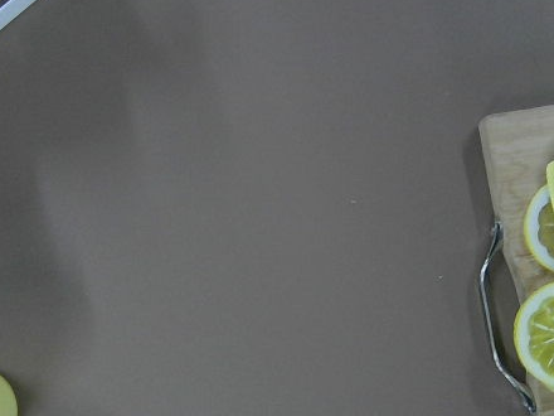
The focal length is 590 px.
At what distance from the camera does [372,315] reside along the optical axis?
348 mm

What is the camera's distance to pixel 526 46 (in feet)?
1.169

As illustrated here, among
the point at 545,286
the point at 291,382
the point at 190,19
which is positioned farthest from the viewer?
the point at 190,19

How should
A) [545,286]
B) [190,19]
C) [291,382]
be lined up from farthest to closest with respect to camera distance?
1. [190,19]
2. [291,382]
3. [545,286]

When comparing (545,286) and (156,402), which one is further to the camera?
(156,402)

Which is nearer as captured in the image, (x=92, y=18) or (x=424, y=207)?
(x=424, y=207)

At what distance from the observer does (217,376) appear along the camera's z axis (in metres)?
0.353

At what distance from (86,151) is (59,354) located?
0.125 m

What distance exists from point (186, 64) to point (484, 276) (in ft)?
0.731

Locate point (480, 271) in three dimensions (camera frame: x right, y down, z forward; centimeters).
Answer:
(12.2, 3.8, 34.5)

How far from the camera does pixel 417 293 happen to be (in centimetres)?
34.7

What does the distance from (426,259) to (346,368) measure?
3.22 inches

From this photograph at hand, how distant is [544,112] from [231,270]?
20.7cm

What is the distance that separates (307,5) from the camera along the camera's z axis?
1.214 feet

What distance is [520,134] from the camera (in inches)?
13.19

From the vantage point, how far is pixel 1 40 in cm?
38.4

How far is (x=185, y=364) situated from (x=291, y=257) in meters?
0.091

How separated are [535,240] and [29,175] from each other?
0.306 metres

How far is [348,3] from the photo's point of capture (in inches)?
14.49

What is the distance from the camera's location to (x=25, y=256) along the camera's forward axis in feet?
1.212

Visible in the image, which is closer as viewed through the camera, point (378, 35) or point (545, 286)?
point (545, 286)

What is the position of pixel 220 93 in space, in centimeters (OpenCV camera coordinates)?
(-3.4, -7.0, 36.9)

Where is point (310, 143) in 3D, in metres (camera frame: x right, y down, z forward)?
(0.021, -0.040, 0.361)
